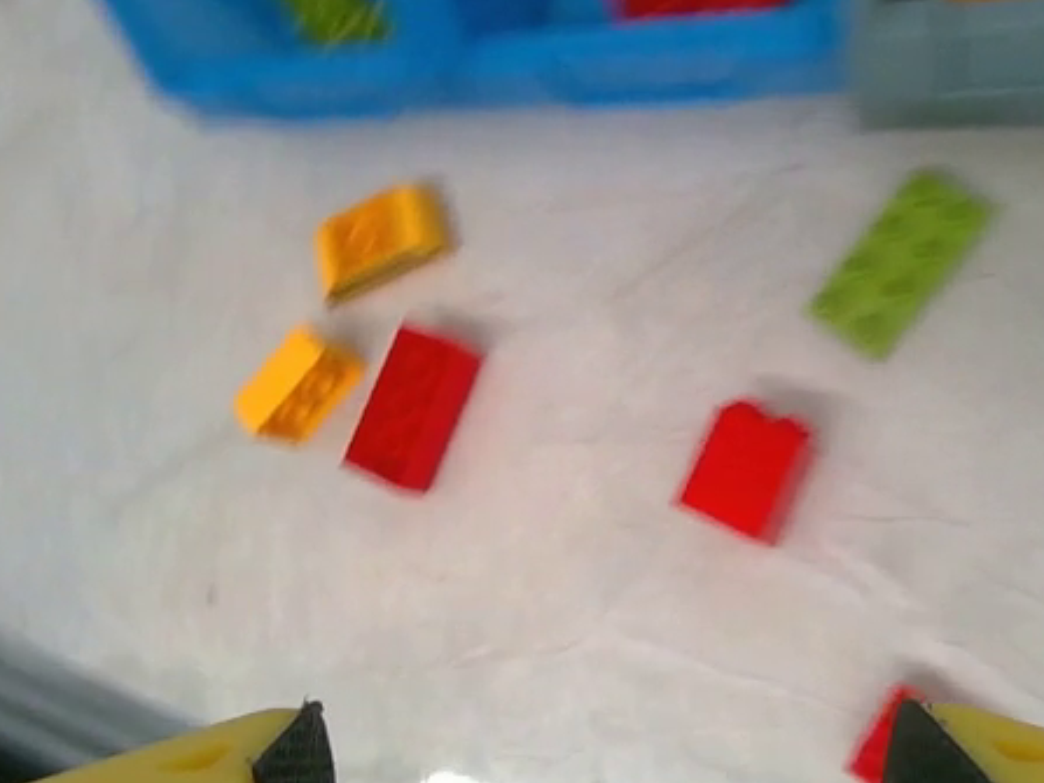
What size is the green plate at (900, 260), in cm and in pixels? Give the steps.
Real size ≈ 6.7 cm
Edges: (841, 337), (963, 183)
Size in the image = √((963 − 841)² + (337 − 183)²) = 196 px
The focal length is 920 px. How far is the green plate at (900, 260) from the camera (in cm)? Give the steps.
Distance from the camera = focal length × real size ÷ size in the image = 920 × 6.7 ÷ 196 = 31.4 cm
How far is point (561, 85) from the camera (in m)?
0.346
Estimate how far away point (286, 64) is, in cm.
38.0
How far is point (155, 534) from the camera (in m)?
0.431
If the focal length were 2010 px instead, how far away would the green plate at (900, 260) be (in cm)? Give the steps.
Distance from the camera = focal length × real size ÷ size in the image = 2010 × 6.7 ÷ 196 = 68.7 cm
